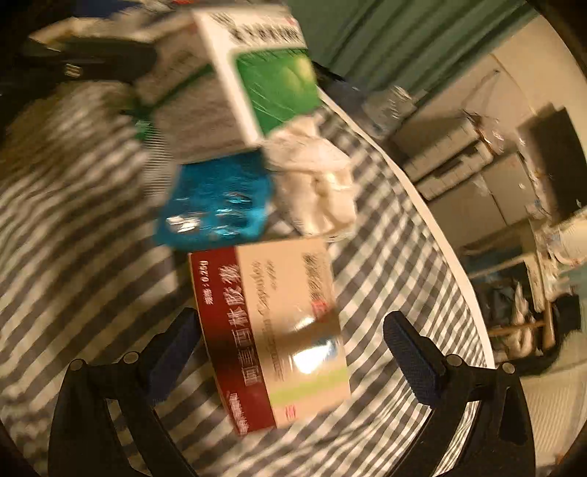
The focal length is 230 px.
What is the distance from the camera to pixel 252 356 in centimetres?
9.8

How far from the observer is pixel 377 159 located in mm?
197

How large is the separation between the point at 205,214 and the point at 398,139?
70.00 inches

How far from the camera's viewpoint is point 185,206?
0.129 meters

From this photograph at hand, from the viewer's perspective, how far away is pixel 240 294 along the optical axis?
0.101 meters

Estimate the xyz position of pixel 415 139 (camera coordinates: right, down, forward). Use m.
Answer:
(0.913, -0.795, 1.376)

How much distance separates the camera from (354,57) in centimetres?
127.8

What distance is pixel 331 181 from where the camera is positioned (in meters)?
0.142

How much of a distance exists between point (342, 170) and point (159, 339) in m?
0.141

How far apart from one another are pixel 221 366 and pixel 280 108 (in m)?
0.133

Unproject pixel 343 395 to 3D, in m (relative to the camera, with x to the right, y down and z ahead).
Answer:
(0.030, 0.088, 0.111)

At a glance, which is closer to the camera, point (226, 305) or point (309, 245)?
point (226, 305)

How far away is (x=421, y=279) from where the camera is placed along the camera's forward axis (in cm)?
17.9

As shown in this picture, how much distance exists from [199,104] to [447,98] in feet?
5.674

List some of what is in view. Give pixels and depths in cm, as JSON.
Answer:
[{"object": "red-and-cream medicine box", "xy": [273, 338], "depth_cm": 10.2}, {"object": "green-and-white box", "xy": [257, 77], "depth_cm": 8.5}]

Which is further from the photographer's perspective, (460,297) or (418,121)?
(418,121)

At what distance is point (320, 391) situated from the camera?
10.6 cm

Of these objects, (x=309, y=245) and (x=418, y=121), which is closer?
(x=309, y=245)
